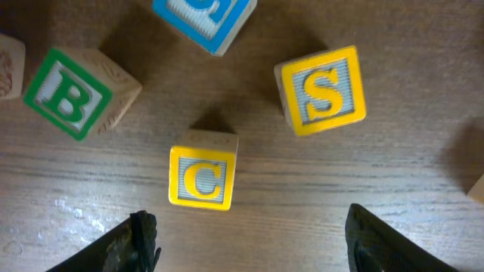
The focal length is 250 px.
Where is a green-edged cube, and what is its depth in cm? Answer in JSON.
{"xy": [83, 91], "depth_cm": 10.4}
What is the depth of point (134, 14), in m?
0.123
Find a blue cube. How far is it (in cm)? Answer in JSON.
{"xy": [210, 20], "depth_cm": 9.4}
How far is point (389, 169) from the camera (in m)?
0.141
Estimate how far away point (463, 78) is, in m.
0.125
